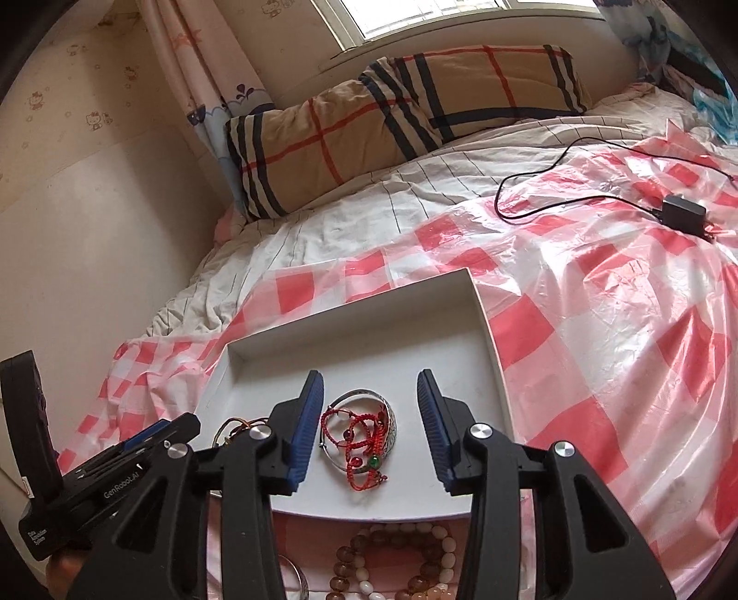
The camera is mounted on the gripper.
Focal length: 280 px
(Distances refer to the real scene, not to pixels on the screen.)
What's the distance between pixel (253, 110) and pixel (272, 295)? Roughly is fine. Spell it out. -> Seven hundred ninety-seven millimetres
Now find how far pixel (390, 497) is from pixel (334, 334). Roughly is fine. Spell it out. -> One hundred sixty-eight millimetres
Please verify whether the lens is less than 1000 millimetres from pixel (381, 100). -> Yes
